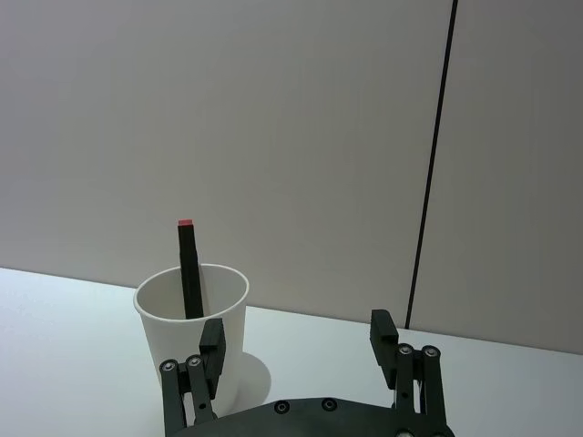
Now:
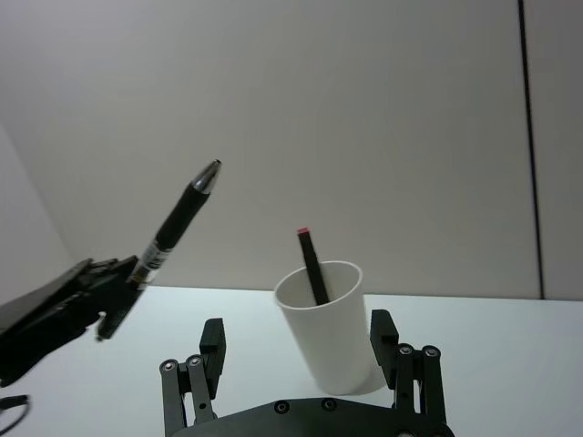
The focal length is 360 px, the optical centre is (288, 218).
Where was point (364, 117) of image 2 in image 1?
[279, 111]
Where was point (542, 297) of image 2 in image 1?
[407, 327]
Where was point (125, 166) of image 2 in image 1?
out of view
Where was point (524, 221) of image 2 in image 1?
[409, 253]
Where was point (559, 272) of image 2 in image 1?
[427, 306]
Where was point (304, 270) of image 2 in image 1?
[178, 271]
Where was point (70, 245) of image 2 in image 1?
out of view
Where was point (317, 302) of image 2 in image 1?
[187, 313]
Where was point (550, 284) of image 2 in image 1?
[417, 316]
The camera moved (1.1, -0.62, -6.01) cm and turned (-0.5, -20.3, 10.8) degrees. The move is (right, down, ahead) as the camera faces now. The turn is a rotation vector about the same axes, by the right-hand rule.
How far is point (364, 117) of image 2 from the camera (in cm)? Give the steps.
Same point in image 1: (279, 111)
Lens distortion: small
Without the rotation = (279, 111) rotated by (0.5, 20.3, -10.8) degrees = (388, 94)
Parallax in x = 388 − 364 = 24 px
Pixels from centre = 388 − 288 = 100 px
Depth = (focal length × move right − pixels from centre × move ahead) / parallax = (360 × 1.1 − 100 × (-6.01)) / 24 = (396 − (-601)) / 24 = 997 / 24 = 41.5 cm
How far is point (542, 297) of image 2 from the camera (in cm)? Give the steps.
Same point in image 1: (407, 327)
Lens distortion: small
Without the rotation = (407, 327) rotated by (0.5, 20.3, -10.8) degrees = (599, 304)
Parallax in x = 599 − 542 = 57 px
Pixels from centre = 599 − 288 = 311 px
Depth = (focal length × move right − pixels from centre × move ahead) / parallax = (360 × 1.1 − 311 × (-6.01)) / 57 = (396 − (-1869.11)) / 57 = 2265.11 / 57 = 39.7 cm
